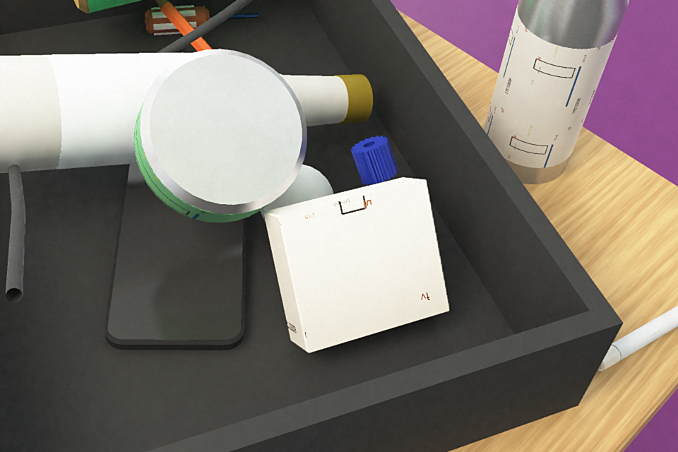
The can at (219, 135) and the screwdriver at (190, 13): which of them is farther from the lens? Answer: screwdriver
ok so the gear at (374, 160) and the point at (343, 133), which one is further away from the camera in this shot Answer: point at (343, 133)
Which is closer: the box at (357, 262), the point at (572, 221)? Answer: box at (357, 262)
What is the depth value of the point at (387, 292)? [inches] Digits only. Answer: 18.7
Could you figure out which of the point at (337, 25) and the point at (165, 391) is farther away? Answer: point at (337, 25)
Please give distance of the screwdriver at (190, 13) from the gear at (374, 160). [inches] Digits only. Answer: 8.8
